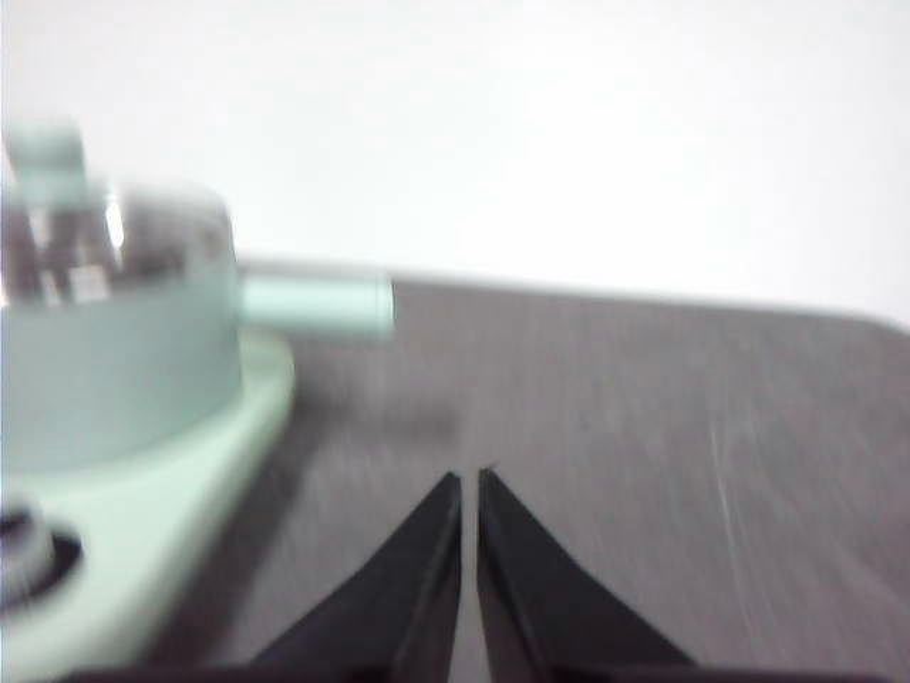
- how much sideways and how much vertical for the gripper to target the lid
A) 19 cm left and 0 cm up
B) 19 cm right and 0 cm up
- A
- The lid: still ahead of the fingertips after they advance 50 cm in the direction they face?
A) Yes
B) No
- B
